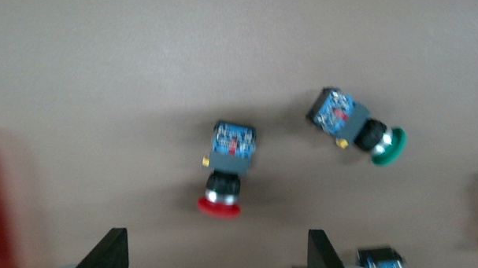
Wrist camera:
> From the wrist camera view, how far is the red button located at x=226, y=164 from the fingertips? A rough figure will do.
about 9 centimeters
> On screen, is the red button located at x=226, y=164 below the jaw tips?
no
